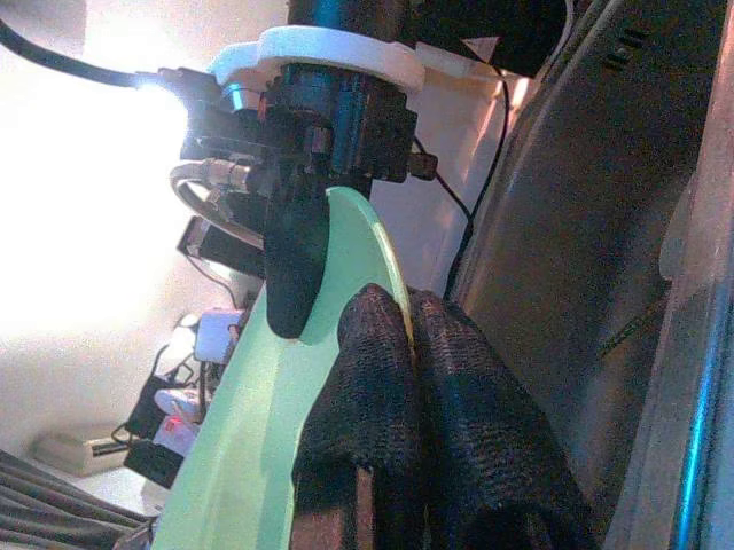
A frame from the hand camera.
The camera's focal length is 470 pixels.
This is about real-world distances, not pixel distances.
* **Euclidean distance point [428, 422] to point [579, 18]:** 507 mm
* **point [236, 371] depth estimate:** 235 mm
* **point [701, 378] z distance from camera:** 122 mm
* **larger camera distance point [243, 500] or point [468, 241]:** point [468, 241]
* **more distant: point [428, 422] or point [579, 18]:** point [579, 18]
